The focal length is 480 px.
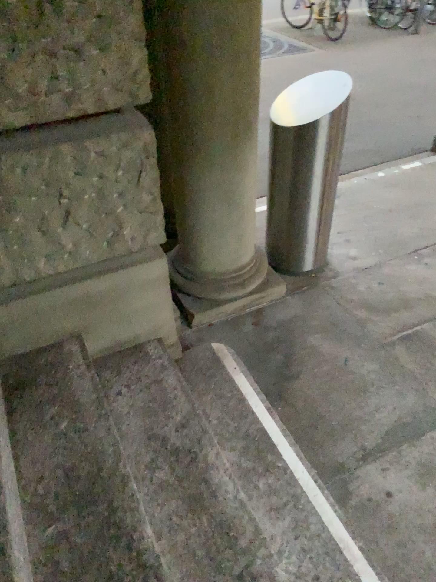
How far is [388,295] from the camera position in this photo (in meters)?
2.69

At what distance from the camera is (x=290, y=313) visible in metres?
2.61

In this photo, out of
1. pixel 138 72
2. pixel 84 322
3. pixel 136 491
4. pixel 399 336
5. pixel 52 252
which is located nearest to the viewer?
pixel 138 72

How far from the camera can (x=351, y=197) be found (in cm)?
356

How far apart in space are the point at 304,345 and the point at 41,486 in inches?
56.5

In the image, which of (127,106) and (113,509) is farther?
(127,106)

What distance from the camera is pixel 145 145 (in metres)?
1.52

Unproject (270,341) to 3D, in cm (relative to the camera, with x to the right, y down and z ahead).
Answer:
(27, 29, 246)

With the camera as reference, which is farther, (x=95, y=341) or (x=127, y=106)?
(x=95, y=341)

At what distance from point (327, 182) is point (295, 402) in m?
1.16

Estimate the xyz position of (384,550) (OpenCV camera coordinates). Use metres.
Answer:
(0.57, 0.91, 1.66)

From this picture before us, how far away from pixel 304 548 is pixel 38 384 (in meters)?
1.05

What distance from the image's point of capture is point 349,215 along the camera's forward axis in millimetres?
3365

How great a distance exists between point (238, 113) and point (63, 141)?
0.89m

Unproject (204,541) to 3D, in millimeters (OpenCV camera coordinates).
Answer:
(-38, 760, 1428)

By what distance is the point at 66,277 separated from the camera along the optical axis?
5.59 ft

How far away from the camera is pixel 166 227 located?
2.43 metres

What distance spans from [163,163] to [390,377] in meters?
1.49

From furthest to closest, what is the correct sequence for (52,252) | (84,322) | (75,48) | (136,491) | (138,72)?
(84,322) > (52,252) > (136,491) > (138,72) > (75,48)

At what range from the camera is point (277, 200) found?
2.54m

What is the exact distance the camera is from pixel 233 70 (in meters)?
1.92

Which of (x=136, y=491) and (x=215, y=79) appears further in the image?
(x=215, y=79)

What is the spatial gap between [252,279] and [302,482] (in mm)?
1153
